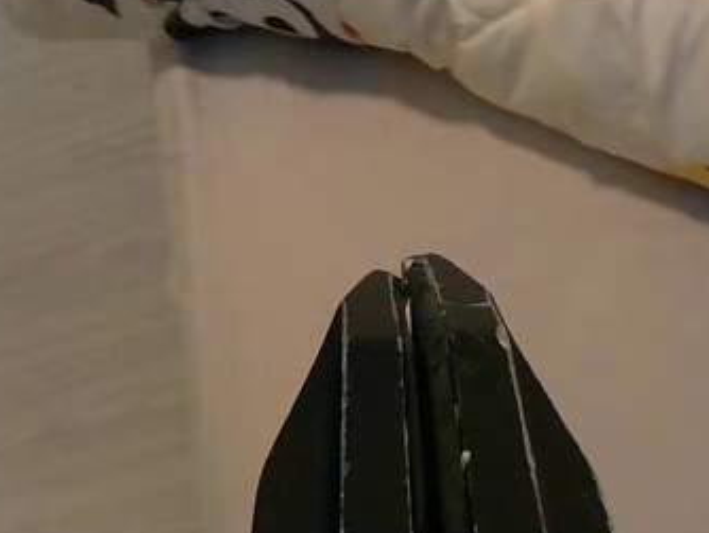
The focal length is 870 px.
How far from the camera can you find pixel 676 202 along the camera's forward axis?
0.367 metres

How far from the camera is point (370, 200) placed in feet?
1.320

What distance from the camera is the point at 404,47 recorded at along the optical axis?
38.7 centimetres

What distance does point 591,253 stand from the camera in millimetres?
365

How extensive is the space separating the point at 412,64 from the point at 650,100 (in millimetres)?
142

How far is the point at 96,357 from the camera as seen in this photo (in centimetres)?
85.7

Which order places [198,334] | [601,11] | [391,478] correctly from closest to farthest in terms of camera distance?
[391,478] → [601,11] → [198,334]

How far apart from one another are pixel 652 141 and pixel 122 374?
0.630 m

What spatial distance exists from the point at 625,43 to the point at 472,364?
0.276 metres

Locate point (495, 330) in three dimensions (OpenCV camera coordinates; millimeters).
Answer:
(14, 6, 84)

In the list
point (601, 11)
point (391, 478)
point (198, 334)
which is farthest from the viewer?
point (198, 334)

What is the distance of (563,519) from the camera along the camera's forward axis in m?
0.070

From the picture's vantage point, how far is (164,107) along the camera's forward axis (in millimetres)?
470

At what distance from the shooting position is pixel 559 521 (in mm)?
69

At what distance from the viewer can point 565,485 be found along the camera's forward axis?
2.83 inches

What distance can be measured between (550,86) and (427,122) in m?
0.080

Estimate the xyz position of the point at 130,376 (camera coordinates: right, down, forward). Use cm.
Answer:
(-21.7, 10.6, 84.2)

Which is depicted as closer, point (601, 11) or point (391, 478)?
point (391, 478)

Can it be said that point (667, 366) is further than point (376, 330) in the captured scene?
Yes

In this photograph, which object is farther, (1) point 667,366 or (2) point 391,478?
(1) point 667,366

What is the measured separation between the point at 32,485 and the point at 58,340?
0.460ft

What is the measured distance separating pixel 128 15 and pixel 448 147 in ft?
0.601

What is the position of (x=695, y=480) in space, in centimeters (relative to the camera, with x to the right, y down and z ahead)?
(12.4, 7.8, 32.0)
